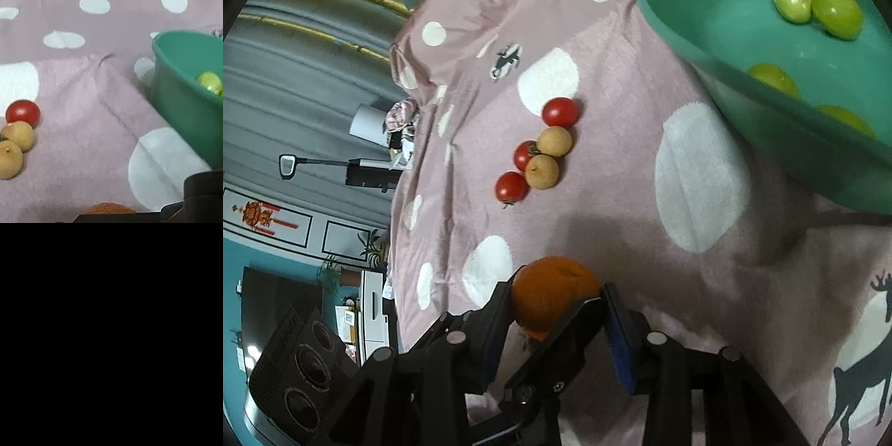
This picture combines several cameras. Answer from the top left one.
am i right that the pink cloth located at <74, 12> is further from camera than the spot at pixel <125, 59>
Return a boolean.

true

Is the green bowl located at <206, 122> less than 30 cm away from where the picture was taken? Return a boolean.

true

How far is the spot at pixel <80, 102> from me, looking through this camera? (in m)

0.249 m

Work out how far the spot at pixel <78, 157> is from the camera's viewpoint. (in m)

0.202 m

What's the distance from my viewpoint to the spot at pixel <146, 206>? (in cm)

16.7 cm

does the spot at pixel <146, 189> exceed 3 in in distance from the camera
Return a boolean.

true

